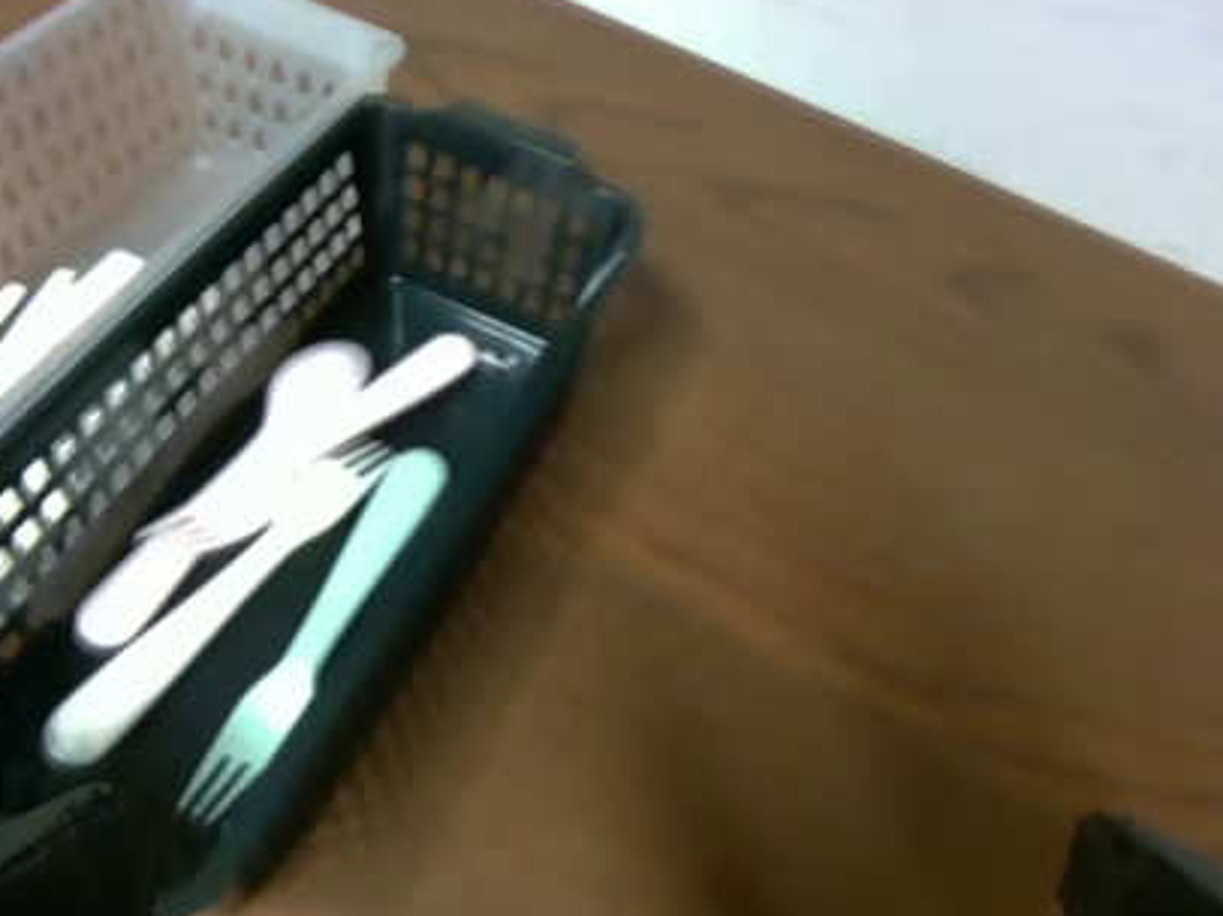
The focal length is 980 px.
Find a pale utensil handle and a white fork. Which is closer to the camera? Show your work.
Pale utensil handle: at (396, 492), depth ≈ 37.2 cm
White fork: at (118, 691), depth ≈ 32.0 cm
Depths: 32.0 < 37.2
Closer to the camera: white fork
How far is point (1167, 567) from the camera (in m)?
0.428
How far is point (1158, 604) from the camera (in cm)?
41.5
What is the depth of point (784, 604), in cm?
38.8
